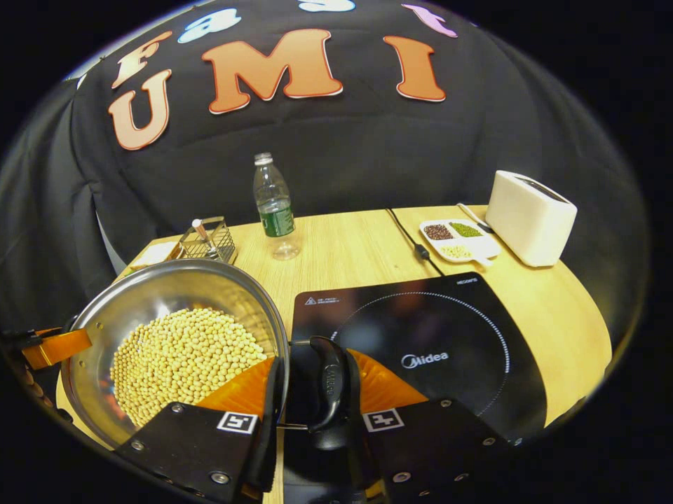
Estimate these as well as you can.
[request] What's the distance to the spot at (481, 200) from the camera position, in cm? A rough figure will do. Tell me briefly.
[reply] It's roughly 65 centimetres from the lens.
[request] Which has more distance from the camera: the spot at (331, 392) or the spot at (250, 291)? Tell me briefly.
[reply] Probably the spot at (250, 291).
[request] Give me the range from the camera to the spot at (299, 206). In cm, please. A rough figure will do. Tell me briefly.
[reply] Its depth is about 61 centimetres.
